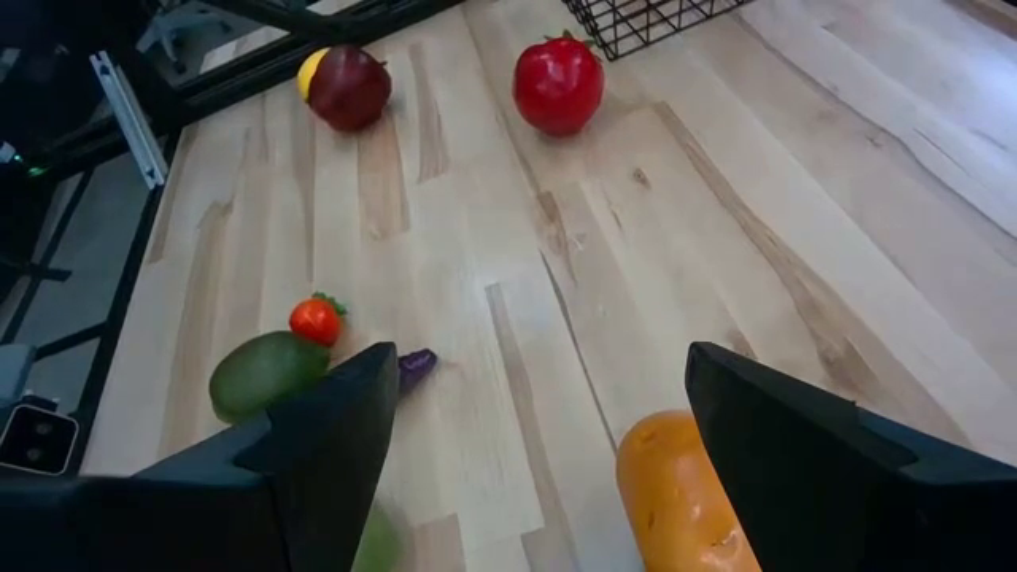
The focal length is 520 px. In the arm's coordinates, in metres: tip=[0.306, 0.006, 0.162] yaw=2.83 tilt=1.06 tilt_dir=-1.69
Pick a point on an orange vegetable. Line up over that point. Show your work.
Orange vegetable: at (690, 537)
Where the gripper would land: (637, 516)
Offset right in the image ≈ 0.018 m
Offset up in the image ≈ -0.011 m
Image right, in the arm's axes = (cos(yaw), sin(yaw)) = (cos(2.83), sin(2.83)) = (-0.952, 0.307)
Image up, in the arm's axes = (-sin(yaw), cos(yaw)) = (-0.307, -0.952)
Move = offset right × image right + offset up × image up = 0.018 × (-0.952, 0.307) + (-0.011) × (-0.307, -0.952) = (-0.014, 0.016) m
Target = tip + move = (0.306, 0.006) + (-0.014, 0.016) = (0.292, 0.022) m
Distance to move = √((-0.014)² + 0.016²) = 0.021 m
Already lined up (within 0.02 m)? 0.021 ≥ 0.02, so no
